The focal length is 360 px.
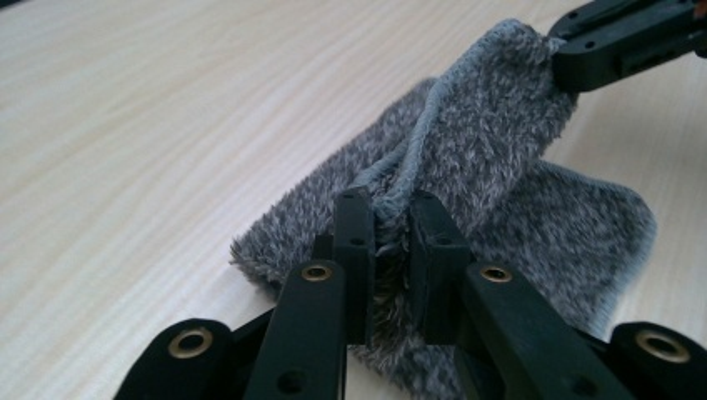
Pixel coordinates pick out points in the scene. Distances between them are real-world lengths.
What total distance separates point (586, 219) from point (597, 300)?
4.2 cm

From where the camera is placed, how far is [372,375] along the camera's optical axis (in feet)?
0.452

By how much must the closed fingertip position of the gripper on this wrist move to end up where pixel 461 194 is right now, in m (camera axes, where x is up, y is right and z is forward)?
(0.009, 0.024, 0.000)

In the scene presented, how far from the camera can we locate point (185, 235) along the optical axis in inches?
7.06

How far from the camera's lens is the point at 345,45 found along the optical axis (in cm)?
27.2

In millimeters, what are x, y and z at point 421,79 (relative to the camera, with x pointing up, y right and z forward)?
(84, 47, 251)

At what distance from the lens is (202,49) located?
0.266 metres

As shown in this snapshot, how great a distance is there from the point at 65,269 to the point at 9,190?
0.216 feet

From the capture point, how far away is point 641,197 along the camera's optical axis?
18.9cm

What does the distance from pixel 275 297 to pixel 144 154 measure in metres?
0.120

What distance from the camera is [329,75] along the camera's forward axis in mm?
252

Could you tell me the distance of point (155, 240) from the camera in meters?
0.177

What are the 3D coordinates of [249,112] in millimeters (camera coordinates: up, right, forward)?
(56, -66, 230)

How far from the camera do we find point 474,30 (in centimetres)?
28.8

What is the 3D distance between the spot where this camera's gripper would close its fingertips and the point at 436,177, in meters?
0.022

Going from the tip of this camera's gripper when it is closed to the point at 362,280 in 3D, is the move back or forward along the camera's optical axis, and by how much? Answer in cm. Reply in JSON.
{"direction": "back", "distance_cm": 3.4}

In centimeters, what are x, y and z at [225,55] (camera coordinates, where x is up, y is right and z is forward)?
(10.5, -9.3, 26.2)

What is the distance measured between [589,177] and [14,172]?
0.322 meters

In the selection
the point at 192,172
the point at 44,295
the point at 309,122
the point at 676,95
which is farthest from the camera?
the point at 676,95

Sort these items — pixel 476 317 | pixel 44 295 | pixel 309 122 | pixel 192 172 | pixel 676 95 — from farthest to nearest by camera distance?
pixel 676 95, pixel 309 122, pixel 192 172, pixel 44 295, pixel 476 317

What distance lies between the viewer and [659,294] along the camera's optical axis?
168 mm

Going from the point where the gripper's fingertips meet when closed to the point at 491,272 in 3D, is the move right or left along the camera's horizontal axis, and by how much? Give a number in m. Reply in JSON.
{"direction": "right", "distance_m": 0.018}

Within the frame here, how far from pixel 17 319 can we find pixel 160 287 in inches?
2.31

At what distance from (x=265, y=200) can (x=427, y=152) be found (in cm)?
10.5

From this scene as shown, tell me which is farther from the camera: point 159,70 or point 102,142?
point 159,70

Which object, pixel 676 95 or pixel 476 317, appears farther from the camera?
pixel 676 95

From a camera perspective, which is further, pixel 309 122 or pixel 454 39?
pixel 454 39
